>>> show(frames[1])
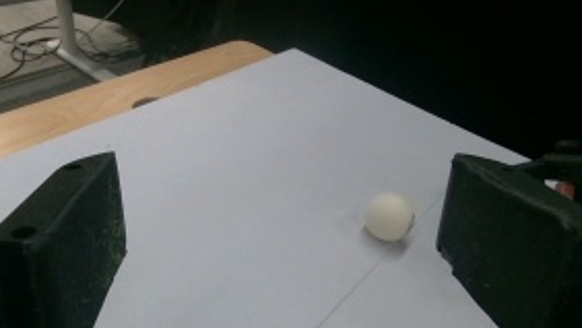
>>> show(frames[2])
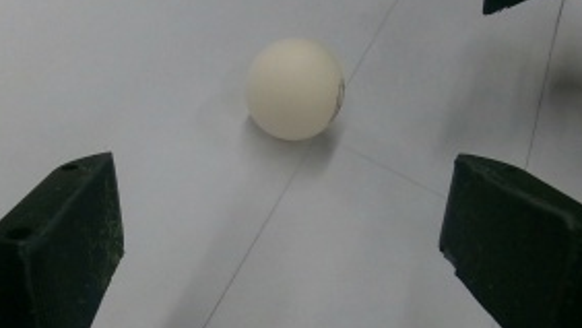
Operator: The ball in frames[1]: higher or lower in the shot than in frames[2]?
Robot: lower
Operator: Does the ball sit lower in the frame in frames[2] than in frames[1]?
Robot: no
